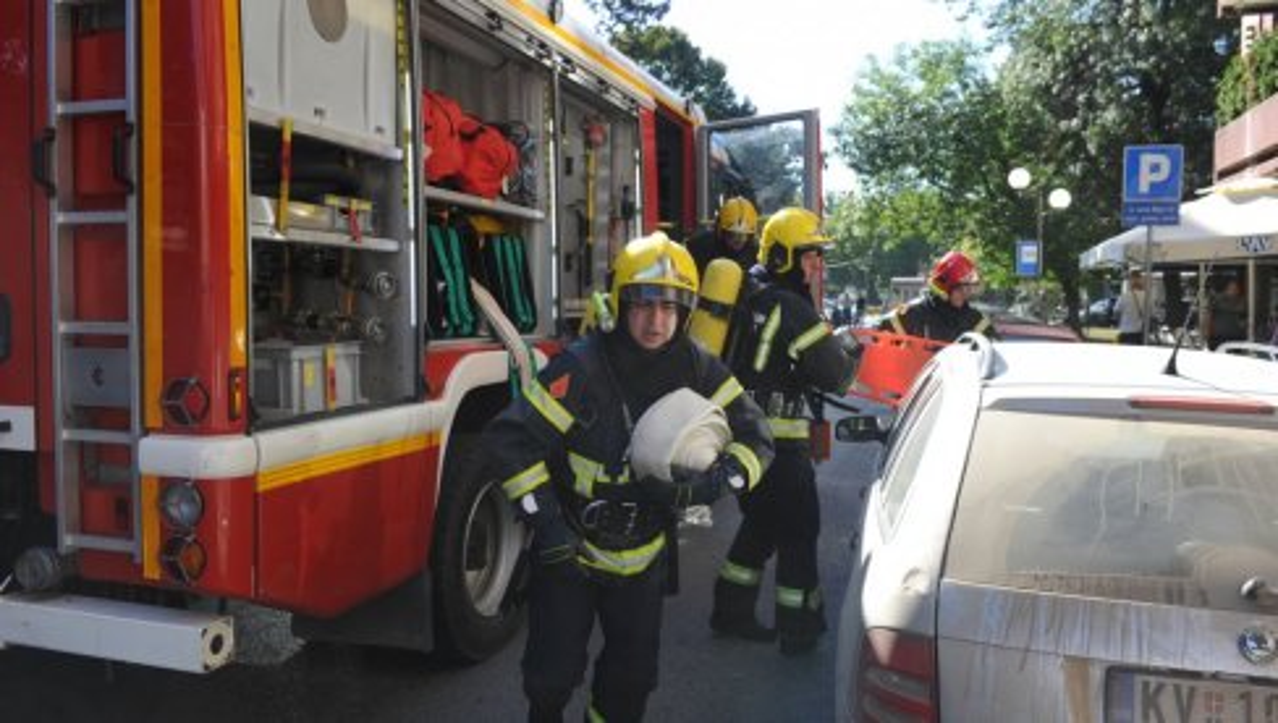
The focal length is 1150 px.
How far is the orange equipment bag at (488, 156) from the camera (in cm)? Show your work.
Edges: (488, 124), (489, 199)
True span ≈ 31.4 cm
Apparent span = √((489 - 488)² + (199 - 124)²) = 75 px
Depth = focal length · true span / apparent span = 1150 · 31.4 / 75 = 481.5 cm
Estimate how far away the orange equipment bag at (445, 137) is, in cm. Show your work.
Edges: (437, 91), (437, 184)
True span ≈ 36.3 cm
Apparent span = 184 - 91 = 93 px
Depth = focal length · true span / apparent span = 1150 · 36.3 / 93 = 448.9 cm
